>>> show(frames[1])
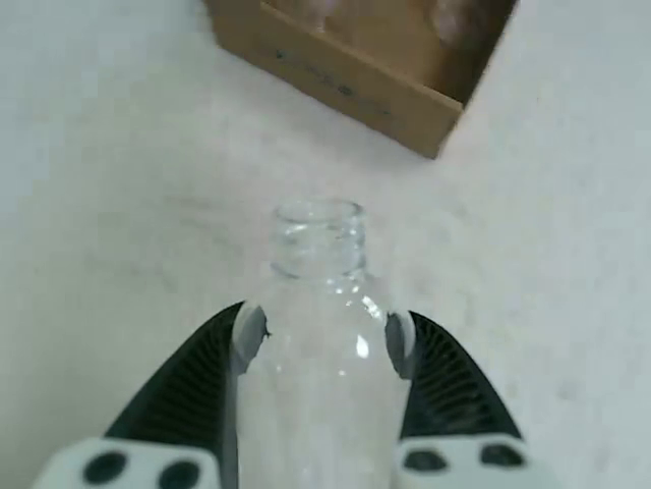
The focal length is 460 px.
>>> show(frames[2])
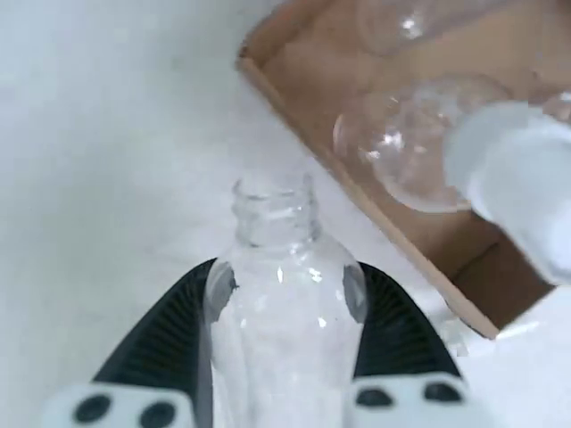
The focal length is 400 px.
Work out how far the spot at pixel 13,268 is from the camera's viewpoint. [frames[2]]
About 201 millimetres.
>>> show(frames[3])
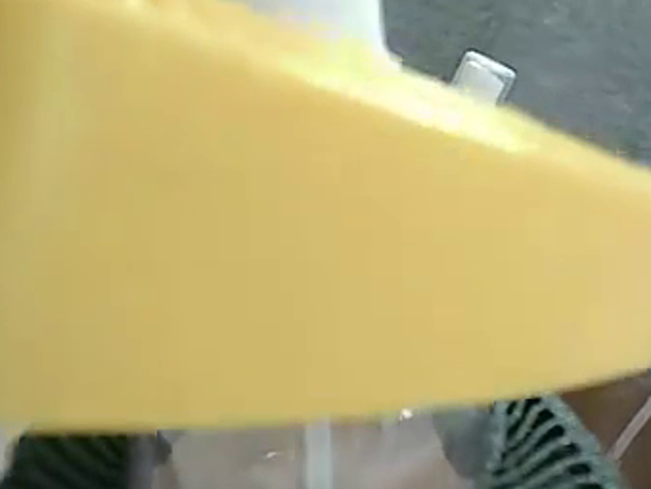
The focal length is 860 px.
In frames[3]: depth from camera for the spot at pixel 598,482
92 millimetres from the camera.
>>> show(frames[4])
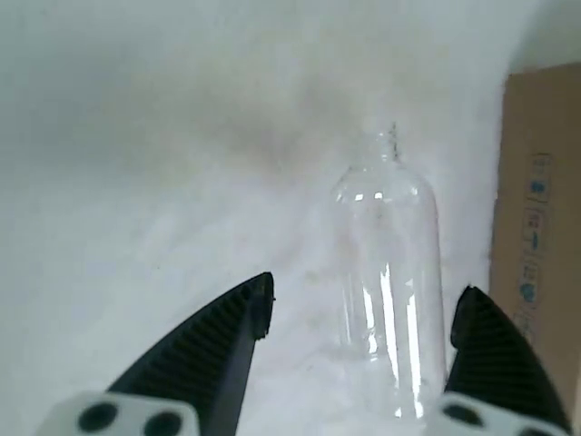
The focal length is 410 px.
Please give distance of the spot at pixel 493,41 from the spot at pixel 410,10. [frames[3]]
About 52 millimetres, straight-line.
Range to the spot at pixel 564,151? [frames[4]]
Roughly 146 millimetres from the viewpoint.
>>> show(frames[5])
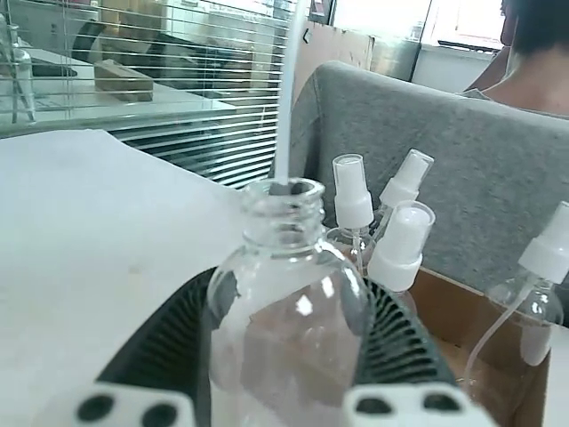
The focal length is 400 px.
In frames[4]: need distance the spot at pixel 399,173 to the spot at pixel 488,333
About 94 millimetres.
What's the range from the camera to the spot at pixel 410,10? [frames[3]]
Roughly 447 millimetres.
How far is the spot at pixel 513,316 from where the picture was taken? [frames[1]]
It's about 262 millimetres away.
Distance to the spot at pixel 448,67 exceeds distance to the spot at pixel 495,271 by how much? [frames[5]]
Around 2022 millimetres, I think.
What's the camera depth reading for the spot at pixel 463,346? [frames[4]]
It's about 96 millimetres away.
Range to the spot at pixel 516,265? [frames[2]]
Its depth is about 199 millimetres.
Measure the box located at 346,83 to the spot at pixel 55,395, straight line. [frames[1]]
It's about 219 millimetres.
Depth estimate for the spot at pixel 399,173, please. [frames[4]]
It's 181 millimetres away.
